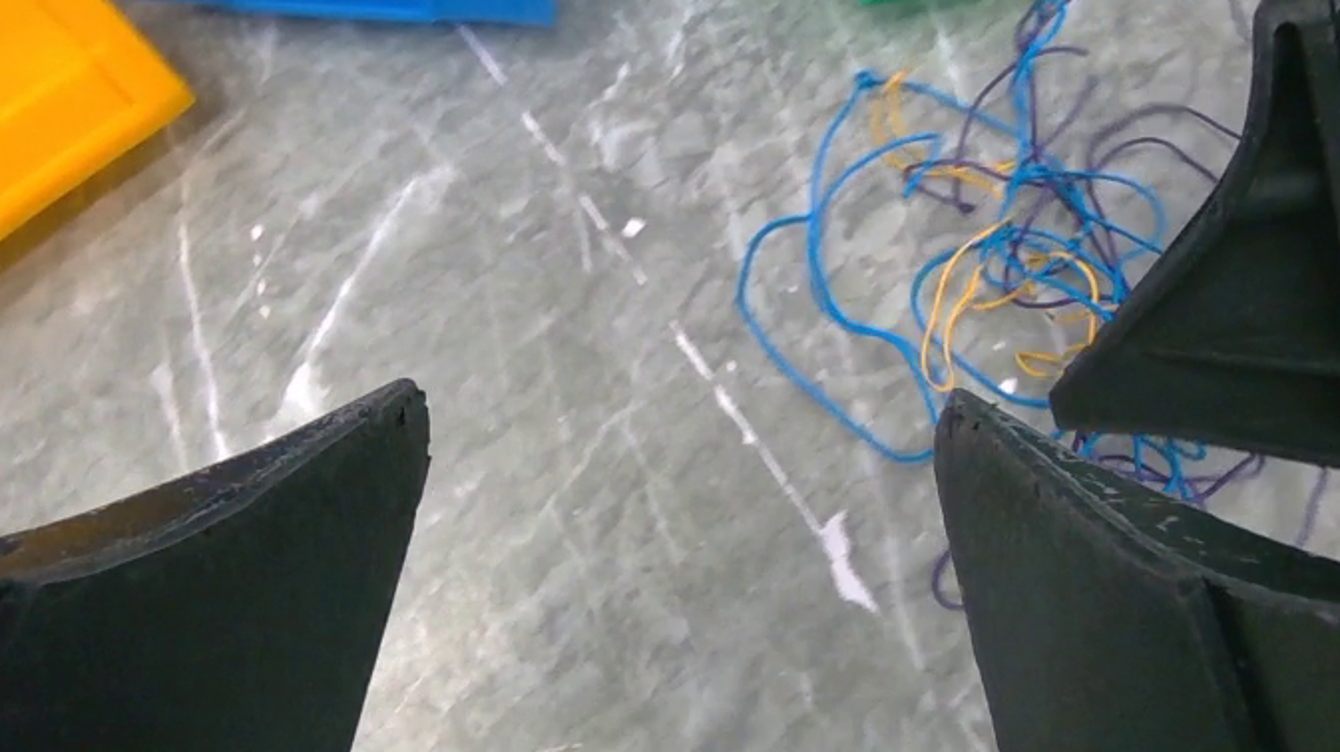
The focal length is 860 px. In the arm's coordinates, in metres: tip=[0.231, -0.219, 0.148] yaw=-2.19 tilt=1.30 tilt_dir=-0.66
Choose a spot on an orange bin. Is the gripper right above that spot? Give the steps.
Orange bin: at (82, 102)
Where the gripper would land: (646, 524)
Gap right in the picture ≈ -0.178 m
Gap up in the picture ≈ 0.114 m
Picture right, in the arm's axes = (cos(yaw), sin(yaw)) = (cos(-2.19), sin(-2.19)) = (-0.580, -0.814)
Picture up, in the arm's axes = (-sin(yaw), cos(yaw)) = (0.814, -0.580)
Move = gap right · picture right + gap up · picture up = -0.178 · (-0.580, -0.814) + 0.114 · (0.814, -0.580) = (0.196, 0.079) m
Goal = tip + move = (0.231, -0.219) + (0.196, 0.079) = (0.427, -0.140) m
Length of the move = √(0.196² + 0.079²) = 0.211 m
Lined up (within 0.02 m)? 0.211 ≥ 0.02, so no
